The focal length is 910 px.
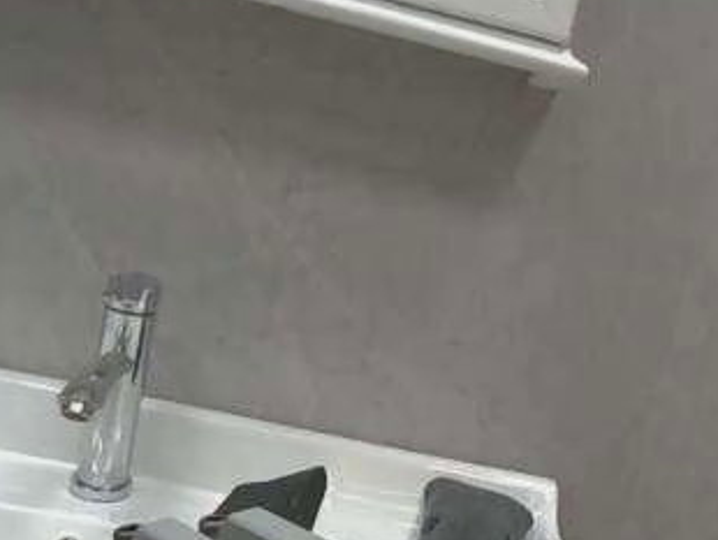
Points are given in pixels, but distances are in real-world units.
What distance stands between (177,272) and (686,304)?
479mm

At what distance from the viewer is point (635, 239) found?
0.830 metres

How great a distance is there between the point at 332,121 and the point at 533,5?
0.219 metres

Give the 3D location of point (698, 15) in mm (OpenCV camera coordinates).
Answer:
(313, -237, 797)

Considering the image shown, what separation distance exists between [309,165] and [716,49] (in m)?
0.392

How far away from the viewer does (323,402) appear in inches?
34.07

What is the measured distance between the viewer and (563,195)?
82.8 cm

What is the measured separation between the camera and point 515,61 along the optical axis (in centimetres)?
71.6

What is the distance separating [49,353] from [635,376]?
1.794ft

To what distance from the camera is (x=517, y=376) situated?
2.806 feet

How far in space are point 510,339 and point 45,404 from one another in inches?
16.62

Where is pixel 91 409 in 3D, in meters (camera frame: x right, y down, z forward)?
(-0.190, 0.101, 0.686)

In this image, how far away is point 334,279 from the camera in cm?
84.9

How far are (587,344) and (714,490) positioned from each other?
0.667 feet

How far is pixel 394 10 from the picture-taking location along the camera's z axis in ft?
2.331

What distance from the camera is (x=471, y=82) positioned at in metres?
0.818

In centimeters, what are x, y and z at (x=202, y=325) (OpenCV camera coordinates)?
(-14.0, 5.1, 86.0)

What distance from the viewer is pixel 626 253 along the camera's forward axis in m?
0.832
